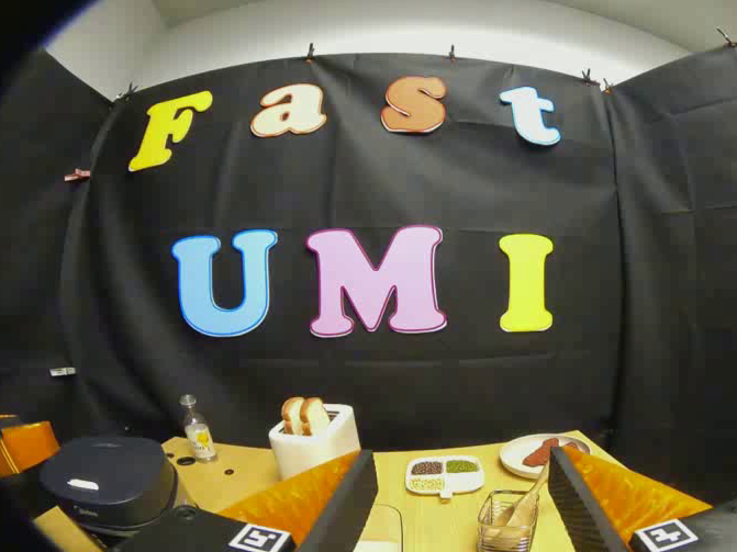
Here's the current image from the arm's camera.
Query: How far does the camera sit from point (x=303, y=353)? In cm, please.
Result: 91.0 cm
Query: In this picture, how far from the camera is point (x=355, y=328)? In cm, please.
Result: 91.6 cm
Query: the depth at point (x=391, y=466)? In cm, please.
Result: 69.6 cm
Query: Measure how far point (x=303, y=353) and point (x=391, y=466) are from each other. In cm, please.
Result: 39.7 cm
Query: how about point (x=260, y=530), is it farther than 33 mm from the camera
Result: Yes
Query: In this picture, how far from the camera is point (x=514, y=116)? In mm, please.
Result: 1005 mm
